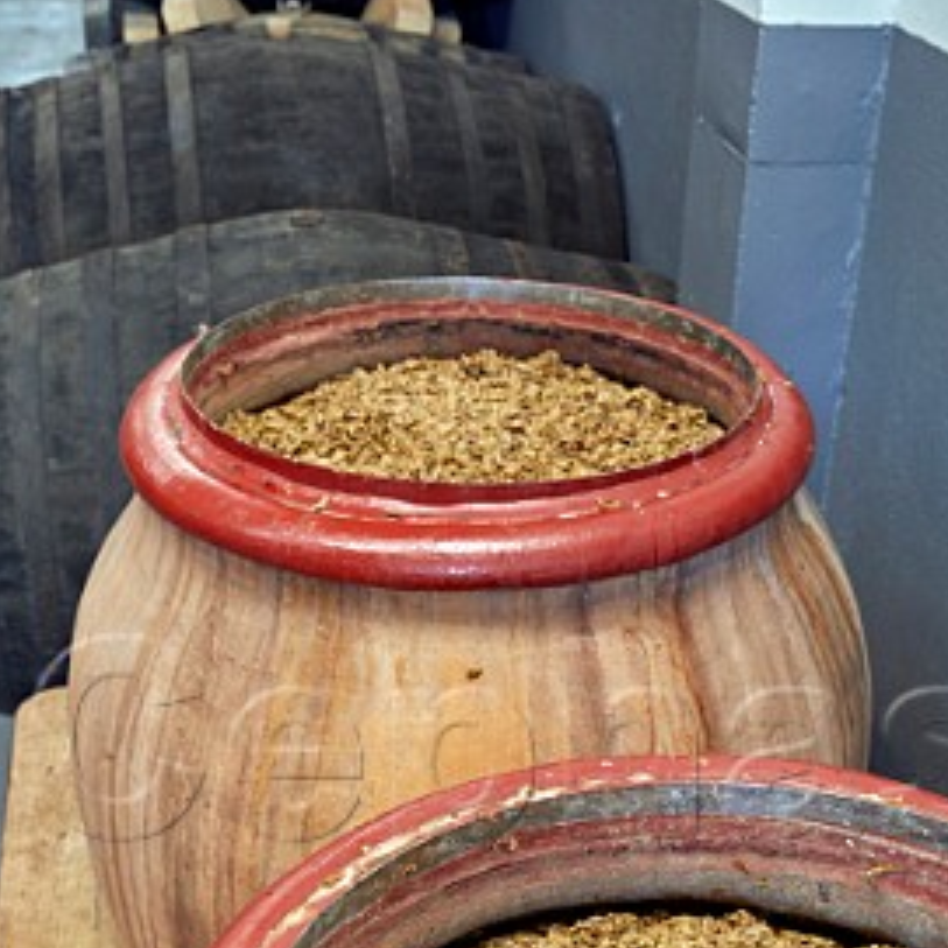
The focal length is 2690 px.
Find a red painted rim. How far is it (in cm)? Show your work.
Position in the image: (480, 512)
Endpoints: (124, 449), (809, 442)
Size in pixels = √((809 − 124)² + (449 − 442)²) = 685 px
Physical size ≈ 50.7 cm
Distance from the camera = focal length × physical size / size in pixels = 2690 × 50.7 / 685 = 199.1 cm
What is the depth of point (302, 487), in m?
1.98
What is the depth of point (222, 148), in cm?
358.8
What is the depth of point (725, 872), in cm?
184.0
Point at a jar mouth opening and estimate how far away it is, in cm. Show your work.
Position in the image: (463, 327)
Endpoints: (183, 369), (757, 369)
Size in pixels = 757 − 183 = 574 px
Physical size ≈ 49.9 cm
Distance from the camera = focal length × physical size / size in pixels = 2690 × 49.9 / 574 = 233.9 cm
